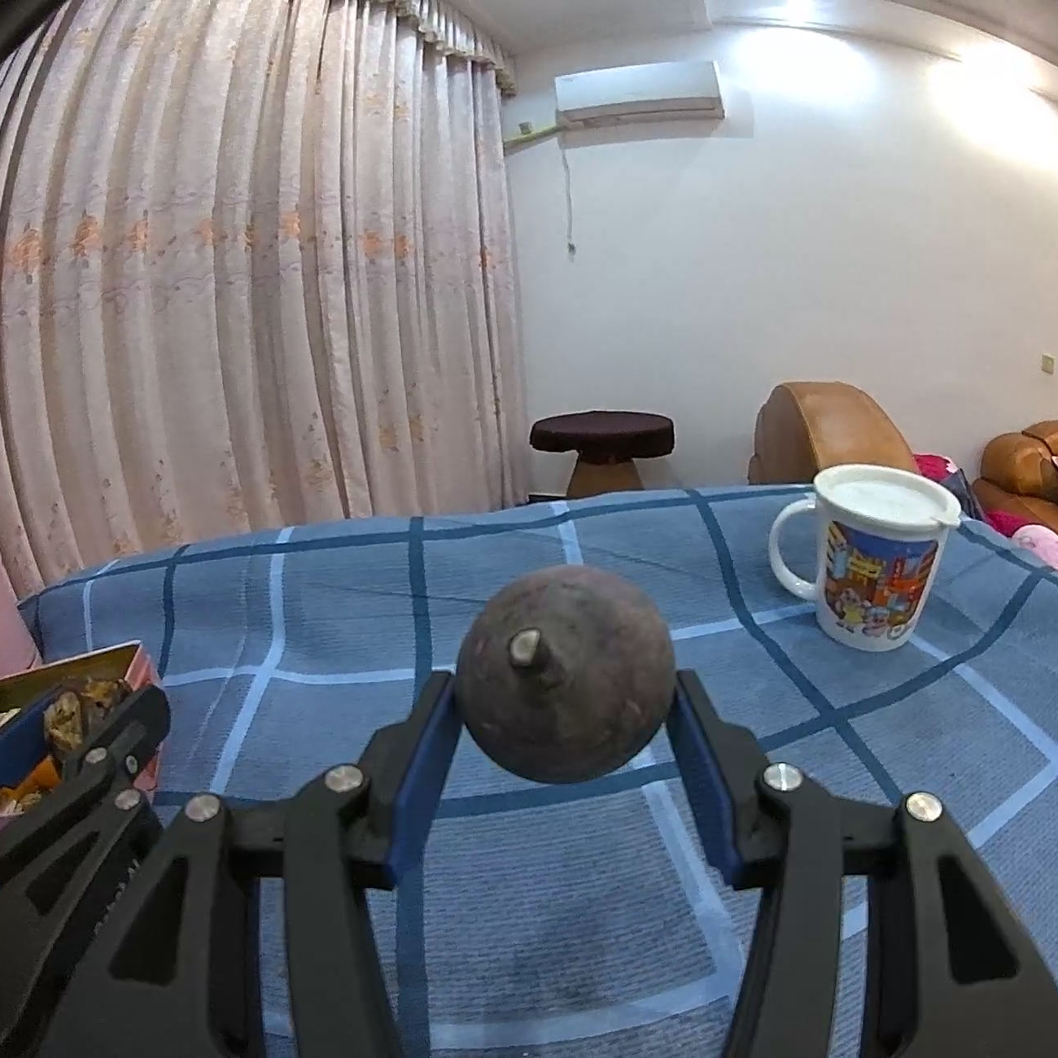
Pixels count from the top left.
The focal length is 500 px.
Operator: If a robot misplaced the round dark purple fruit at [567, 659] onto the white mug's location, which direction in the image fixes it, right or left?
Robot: Left.
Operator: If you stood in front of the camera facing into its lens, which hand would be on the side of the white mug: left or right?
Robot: Left.
